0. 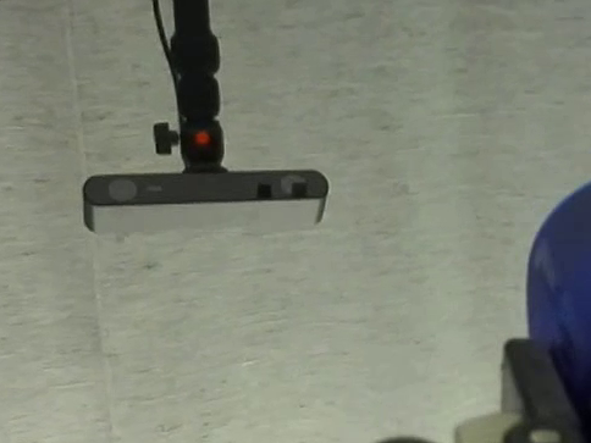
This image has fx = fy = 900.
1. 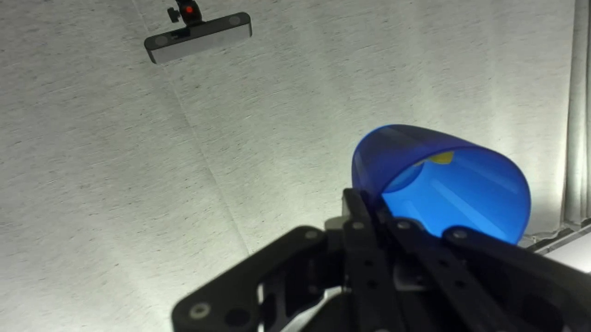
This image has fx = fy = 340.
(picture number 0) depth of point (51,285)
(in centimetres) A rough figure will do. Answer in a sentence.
I'd estimate 113 centimetres.
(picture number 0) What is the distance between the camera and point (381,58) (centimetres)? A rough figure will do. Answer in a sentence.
I'd estimate 117 centimetres.
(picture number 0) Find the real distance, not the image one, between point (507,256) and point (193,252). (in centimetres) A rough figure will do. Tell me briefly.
42 centimetres
